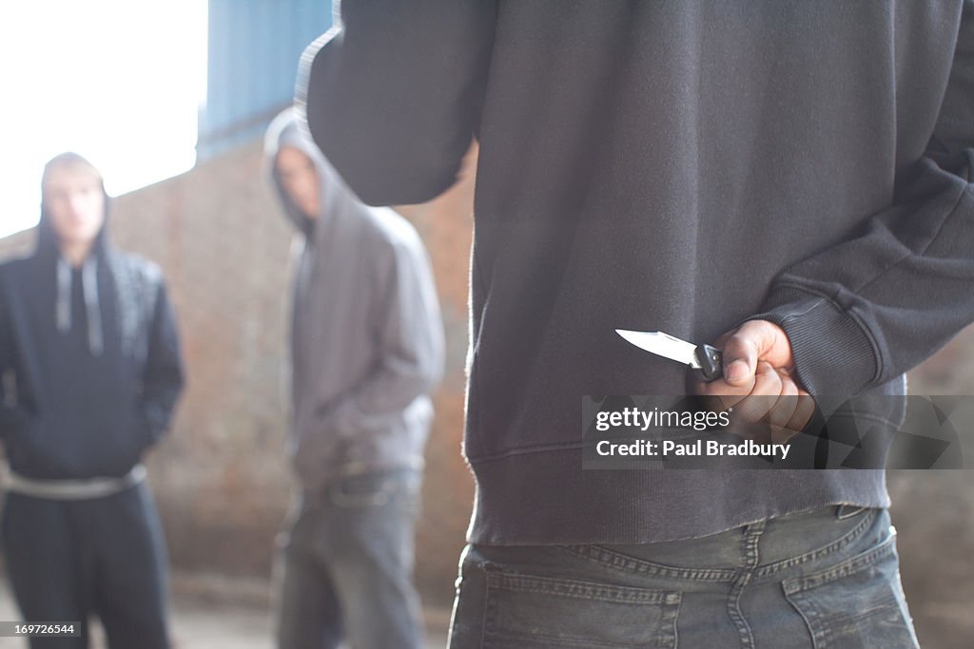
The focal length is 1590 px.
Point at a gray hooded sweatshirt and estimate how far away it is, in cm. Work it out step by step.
Position in the image: (356, 328)
Opposite edges: (288, 109), (373, 468)
Span in the image = √((373 - 288)² + (468 - 109)²) = 369 px
True span ≈ 77.1 cm
Distance from the camera = focal length × true span / span in the image = 1590 × 77.1 / 369 = 332.2 cm
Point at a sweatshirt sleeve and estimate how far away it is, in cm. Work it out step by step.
Position in the image: (396, 352)
Opposite edges: (366, 429), (424, 252)
Span in the image = √((424 - 366)² + (429 - 252)²) = 186 px
True span ≈ 38.6 cm
Distance from the camera = focal length × true span / span in the image = 1590 × 38.6 / 186 = 330.0 cm
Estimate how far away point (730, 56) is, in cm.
185.8
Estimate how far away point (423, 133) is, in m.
1.921
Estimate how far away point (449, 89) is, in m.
1.897
